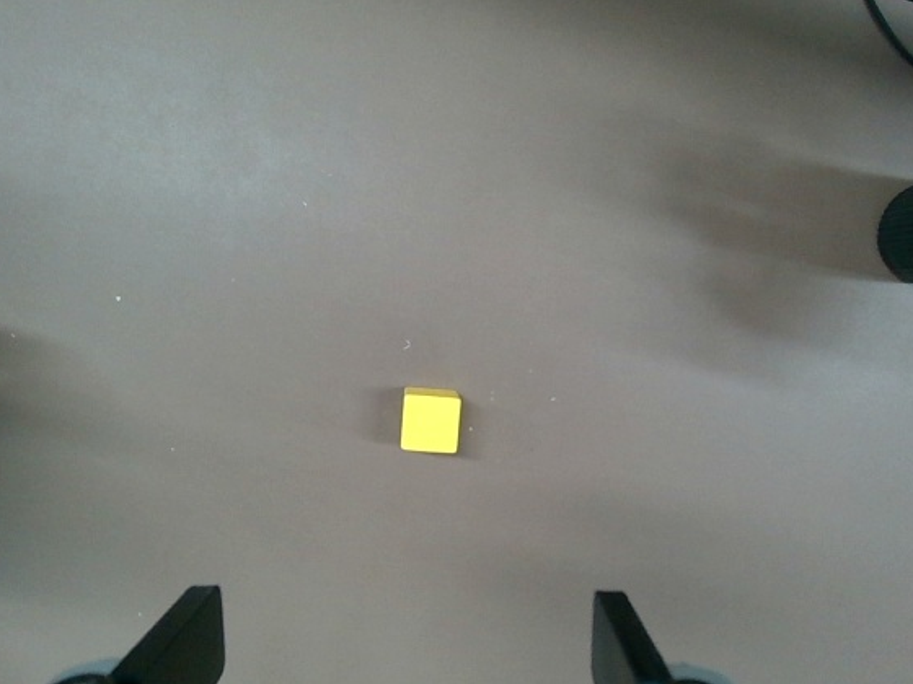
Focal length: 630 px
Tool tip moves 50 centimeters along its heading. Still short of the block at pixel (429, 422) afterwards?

no

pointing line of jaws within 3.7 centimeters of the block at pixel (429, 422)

yes

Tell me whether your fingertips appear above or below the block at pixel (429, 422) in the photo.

below

